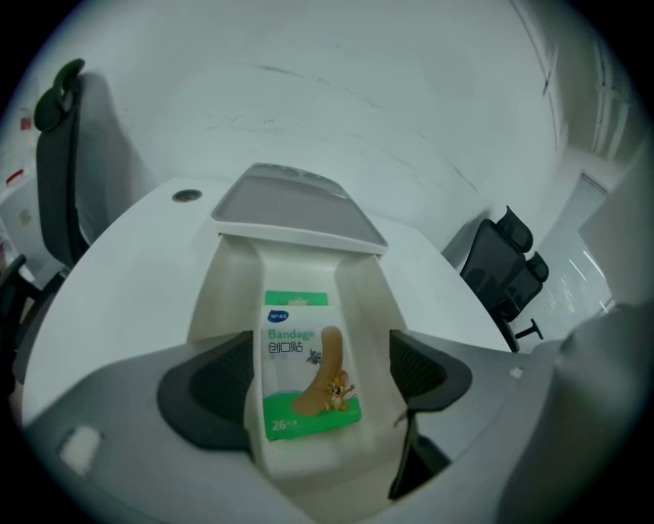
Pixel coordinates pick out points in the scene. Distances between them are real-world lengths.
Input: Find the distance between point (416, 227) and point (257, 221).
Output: Roughly 72.2 centimeters
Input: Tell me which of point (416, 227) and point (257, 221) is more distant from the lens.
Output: Point (416, 227)
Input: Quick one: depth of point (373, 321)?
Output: Roughly 15.7 centimeters
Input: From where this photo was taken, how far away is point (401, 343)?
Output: Roughly 6.6 centimeters
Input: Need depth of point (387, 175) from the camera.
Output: Roughly 46.0 centimeters
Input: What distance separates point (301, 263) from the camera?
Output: Roughly 21.2 centimeters
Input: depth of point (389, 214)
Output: Roughly 57.3 centimeters
